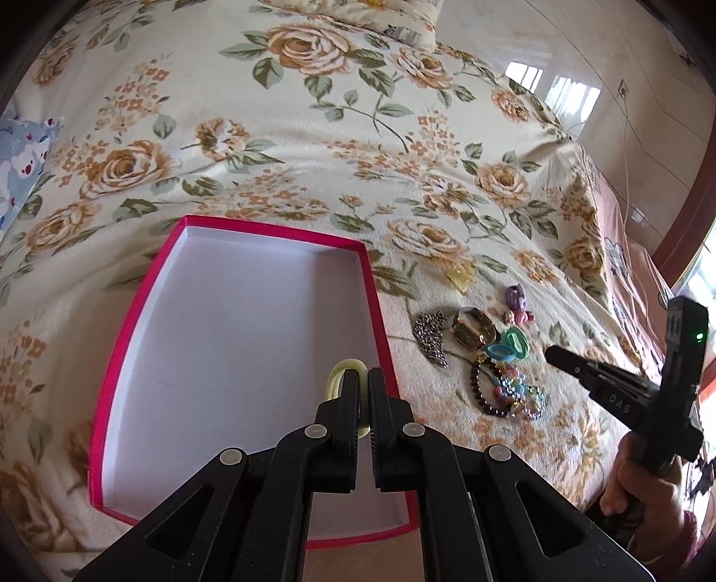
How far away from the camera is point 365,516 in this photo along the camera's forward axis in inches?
5.88

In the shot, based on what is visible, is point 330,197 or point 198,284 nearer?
point 198,284

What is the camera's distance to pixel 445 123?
1.698ft

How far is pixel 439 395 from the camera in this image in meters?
0.234

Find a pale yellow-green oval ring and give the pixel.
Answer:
(338, 372)

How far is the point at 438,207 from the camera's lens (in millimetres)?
514

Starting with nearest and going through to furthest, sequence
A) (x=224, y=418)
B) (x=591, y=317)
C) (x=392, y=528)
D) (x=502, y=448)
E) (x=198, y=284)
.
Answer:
(x=502, y=448) < (x=392, y=528) < (x=224, y=418) < (x=198, y=284) < (x=591, y=317)

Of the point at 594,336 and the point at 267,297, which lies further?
the point at 594,336

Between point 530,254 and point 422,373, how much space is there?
474 millimetres

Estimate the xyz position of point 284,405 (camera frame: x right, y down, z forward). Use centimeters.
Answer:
(-5.8, 7.3, 19.0)

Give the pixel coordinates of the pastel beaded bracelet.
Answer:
(521,392)

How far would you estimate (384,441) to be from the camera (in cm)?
7.7

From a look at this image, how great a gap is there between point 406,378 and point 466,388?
0.066m

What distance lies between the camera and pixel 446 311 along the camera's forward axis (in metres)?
0.321

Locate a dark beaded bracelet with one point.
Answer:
(481, 389)

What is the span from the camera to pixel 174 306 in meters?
0.205

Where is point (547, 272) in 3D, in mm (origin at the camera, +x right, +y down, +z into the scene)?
(391, -71, 487)

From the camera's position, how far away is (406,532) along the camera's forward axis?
0.410 feet

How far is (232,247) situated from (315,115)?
0.333 meters

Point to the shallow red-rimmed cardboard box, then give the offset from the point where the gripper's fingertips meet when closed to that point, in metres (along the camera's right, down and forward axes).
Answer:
(134, 331), offset (-0.178, -0.015, 0.030)

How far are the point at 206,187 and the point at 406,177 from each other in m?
0.387
